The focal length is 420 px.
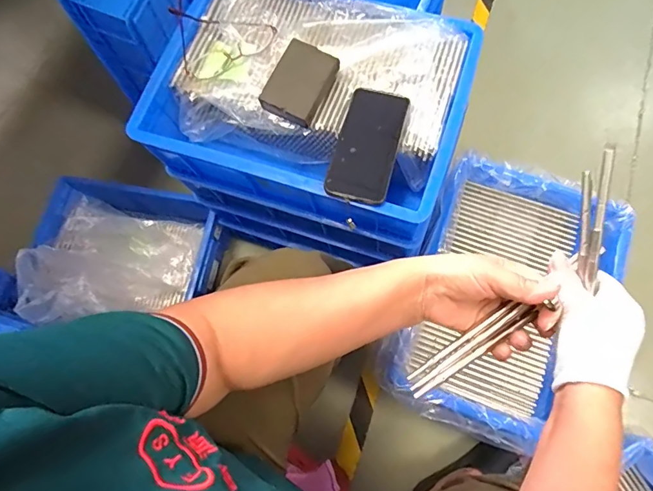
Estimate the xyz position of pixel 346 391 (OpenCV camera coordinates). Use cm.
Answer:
(4.2, 28.9, 83.5)

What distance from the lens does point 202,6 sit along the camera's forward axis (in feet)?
2.09

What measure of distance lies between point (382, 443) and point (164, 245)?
559mm

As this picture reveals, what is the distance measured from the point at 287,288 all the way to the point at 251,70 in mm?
355

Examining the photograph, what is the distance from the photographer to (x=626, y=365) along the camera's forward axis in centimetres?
32.2

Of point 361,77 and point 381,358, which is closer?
point 361,77

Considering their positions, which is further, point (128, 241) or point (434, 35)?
point (128, 241)

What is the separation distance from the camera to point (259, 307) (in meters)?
0.36

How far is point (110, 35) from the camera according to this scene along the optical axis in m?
0.74

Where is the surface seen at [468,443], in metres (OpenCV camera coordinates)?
(0.271, 0.377, 0.784)

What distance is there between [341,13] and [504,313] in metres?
0.45

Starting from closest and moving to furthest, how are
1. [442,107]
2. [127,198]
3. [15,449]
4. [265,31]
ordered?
[15,449] < [442,107] < [265,31] < [127,198]

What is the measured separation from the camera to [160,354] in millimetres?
296

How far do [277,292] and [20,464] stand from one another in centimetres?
21.6

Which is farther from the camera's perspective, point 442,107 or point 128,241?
point 128,241

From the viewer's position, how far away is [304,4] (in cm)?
58.7

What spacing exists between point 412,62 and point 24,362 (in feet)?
1.75

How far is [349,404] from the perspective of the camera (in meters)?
0.83

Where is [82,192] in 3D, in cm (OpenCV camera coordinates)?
(-47.2, -10.2, 87.1)

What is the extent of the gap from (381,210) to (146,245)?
1.703ft

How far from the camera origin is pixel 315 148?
622 mm

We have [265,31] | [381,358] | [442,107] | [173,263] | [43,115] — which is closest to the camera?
[442,107]

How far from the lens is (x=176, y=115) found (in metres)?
0.61
